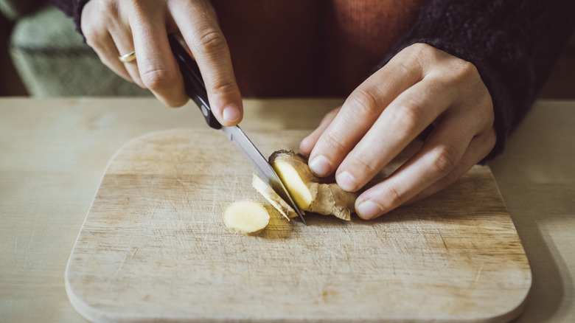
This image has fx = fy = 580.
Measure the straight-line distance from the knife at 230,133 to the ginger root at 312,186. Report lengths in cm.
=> 6.8cm
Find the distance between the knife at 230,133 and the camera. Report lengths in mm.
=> 360mm
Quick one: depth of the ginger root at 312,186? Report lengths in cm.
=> 32.7cm
